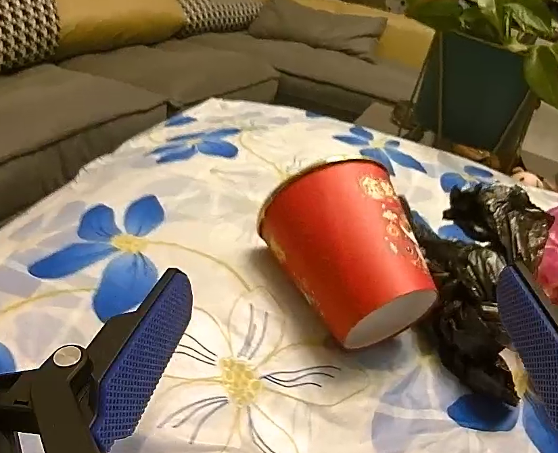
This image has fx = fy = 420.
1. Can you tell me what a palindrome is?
A palindrome is a word or phrase that reads the same forwards and backwards, such as "level".
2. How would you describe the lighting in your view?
Warm, fairly dim indoor light
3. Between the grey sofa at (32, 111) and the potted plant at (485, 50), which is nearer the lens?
potted plant
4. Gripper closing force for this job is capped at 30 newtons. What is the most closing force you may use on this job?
30 newtons
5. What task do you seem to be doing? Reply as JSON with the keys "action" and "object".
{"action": "pick up", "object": "red paper cup"}
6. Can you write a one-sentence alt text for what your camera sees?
A red paper cup lies on its side on a flowered tablecloth between two gripper fingers, with a sofa behind.
